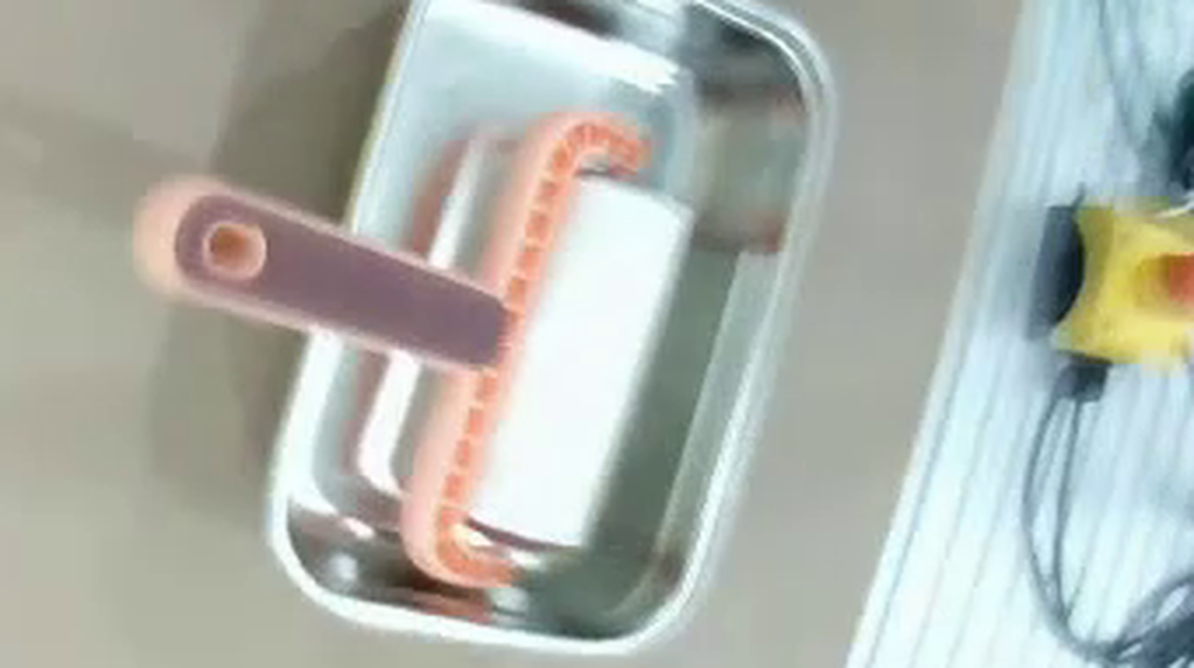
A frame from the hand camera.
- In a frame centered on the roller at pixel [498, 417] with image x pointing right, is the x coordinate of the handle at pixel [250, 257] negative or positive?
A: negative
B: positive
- A: negative
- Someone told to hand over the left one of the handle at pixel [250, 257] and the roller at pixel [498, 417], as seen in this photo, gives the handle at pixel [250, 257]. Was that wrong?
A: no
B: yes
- A: no
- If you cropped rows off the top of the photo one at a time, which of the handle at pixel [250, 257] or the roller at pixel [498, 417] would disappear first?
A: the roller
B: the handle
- B: the handle
